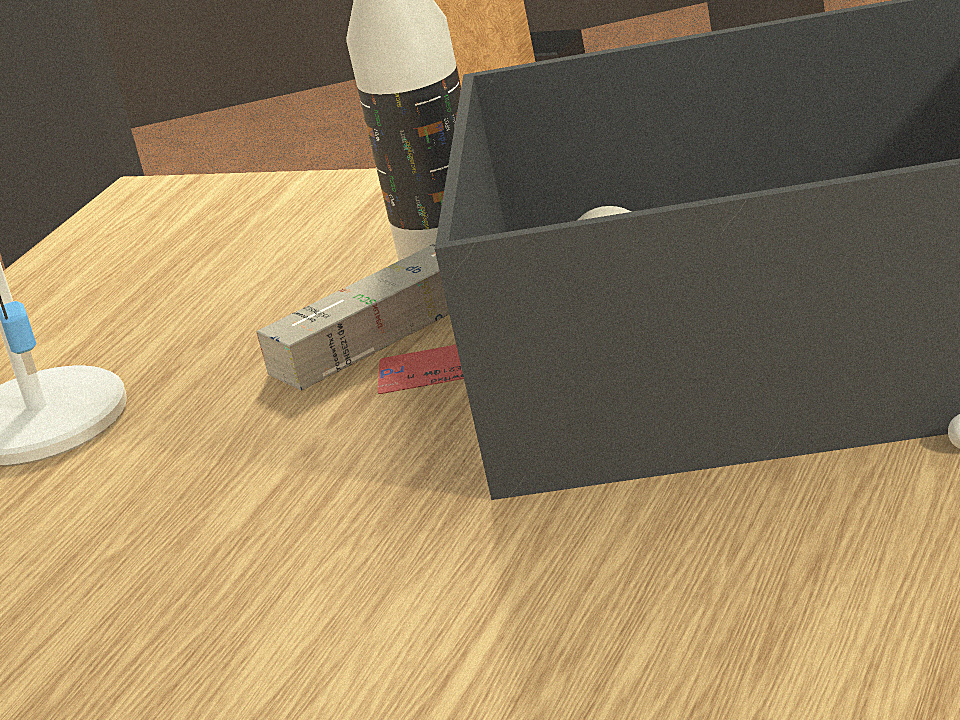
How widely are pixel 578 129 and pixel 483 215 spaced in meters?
0.125

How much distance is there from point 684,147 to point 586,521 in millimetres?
355

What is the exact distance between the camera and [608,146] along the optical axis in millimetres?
1437

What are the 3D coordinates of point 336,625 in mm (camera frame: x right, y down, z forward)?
(-81, 150, 1145)

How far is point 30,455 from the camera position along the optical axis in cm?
139.5

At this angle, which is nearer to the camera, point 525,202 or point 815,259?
point 815,259

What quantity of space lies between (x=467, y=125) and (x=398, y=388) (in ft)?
0.617

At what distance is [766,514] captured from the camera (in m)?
1.159

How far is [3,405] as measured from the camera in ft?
4.792

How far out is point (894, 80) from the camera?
140.4 centimetres

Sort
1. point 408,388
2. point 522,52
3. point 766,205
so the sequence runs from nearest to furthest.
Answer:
point 766,205, point 408,388, point 522,52

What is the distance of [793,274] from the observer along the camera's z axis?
1156mm

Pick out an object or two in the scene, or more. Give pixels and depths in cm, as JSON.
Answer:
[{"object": "card", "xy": [419, 369], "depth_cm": 141.0}]

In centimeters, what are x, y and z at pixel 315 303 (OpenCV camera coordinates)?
(-11.8, -4.1, 145.7)

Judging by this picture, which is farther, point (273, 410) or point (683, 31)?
point (683, 31)

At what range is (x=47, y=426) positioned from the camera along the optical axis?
1.415 metres

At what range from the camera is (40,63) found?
359.0 centimetres

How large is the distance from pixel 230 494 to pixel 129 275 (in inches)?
16.49
